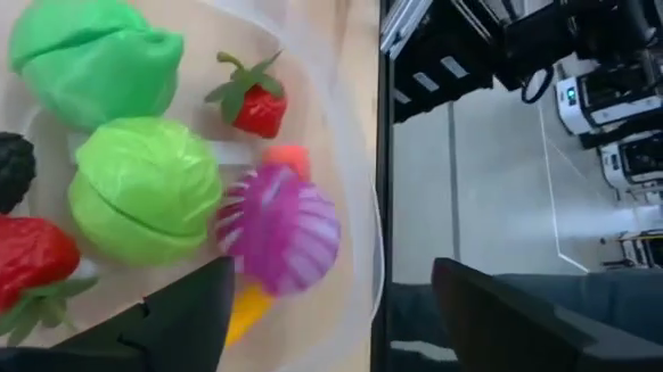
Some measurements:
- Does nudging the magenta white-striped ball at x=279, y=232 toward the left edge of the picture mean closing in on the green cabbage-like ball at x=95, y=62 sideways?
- Yes.
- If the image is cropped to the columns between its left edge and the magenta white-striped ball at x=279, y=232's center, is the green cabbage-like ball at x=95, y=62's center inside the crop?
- Yes.
